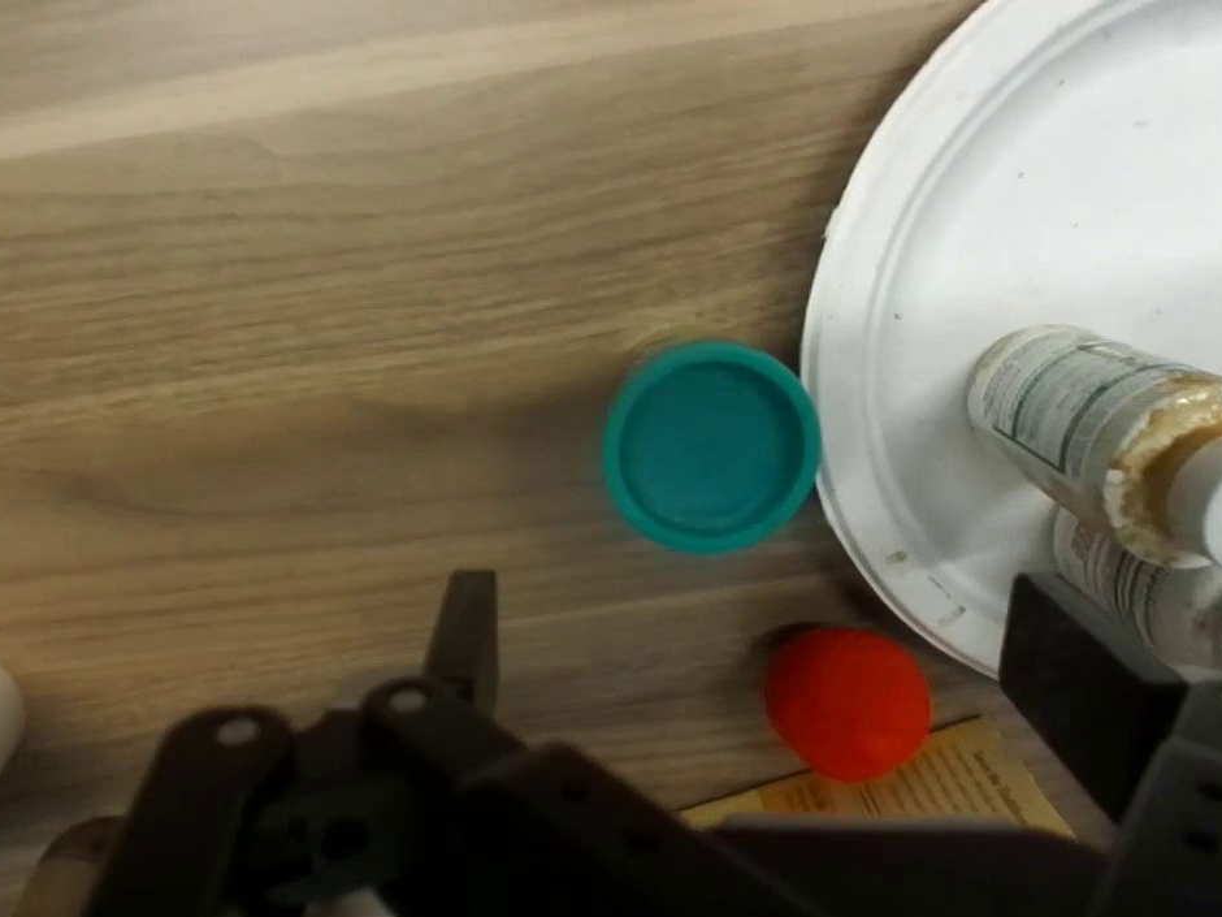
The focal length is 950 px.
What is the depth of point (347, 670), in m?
0.30
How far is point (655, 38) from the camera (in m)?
0.24
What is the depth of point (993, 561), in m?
0.28
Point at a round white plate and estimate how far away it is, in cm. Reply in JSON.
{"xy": [1127, 177], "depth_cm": 25.3}
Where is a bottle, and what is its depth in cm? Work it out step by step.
Position in the image: (1145, 440)
Edge pixels: (1122, 542), (1181, 365)
Size in pixels = √((1181 − 1122)² + (542 − 365)²) = 187 px
Real size ≈ 4.0 cm
Distance from the camera = focal length × real size ÷ size in pixels = 950 × 4.0 ÷ 187 = 20.3 cm
